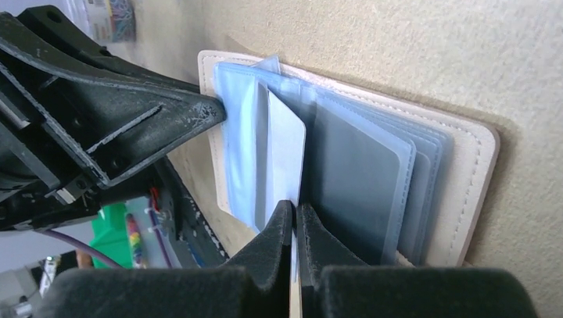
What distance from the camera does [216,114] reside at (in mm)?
184

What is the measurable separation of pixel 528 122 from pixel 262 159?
11.5 cm

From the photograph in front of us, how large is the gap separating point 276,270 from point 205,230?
0.247m

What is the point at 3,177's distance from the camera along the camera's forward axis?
0.699ft

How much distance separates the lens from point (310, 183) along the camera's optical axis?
148mm

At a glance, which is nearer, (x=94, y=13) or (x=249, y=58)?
(x=249, y=58)

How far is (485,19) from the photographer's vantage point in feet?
0.255

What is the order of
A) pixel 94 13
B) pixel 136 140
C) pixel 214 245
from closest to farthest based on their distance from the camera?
pixel 136 140
pixel 214 245
pixel 94 13

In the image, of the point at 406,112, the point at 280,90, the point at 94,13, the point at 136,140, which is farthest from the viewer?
the point at 94,13

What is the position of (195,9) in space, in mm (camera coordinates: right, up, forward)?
(-54, 94, 219)

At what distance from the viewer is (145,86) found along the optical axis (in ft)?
0.598

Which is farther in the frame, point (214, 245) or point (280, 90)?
point (214, 245)

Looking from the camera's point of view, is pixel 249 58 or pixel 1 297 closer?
pixel 249 58

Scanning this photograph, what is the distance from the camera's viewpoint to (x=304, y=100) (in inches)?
5.46

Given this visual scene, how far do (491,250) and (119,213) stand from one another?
0.814 metres

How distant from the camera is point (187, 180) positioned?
0.332 metres

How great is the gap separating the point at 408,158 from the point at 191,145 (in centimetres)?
22.7

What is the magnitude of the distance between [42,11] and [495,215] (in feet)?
0.786

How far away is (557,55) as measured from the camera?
6.7cm

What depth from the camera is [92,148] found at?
19.1cm

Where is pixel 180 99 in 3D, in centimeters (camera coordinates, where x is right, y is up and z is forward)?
(-5.4, 3.1, 18.4)

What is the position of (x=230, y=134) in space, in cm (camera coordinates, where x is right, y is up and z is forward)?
(-2.8, 1.3, 19.2)

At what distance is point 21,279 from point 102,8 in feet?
3.444
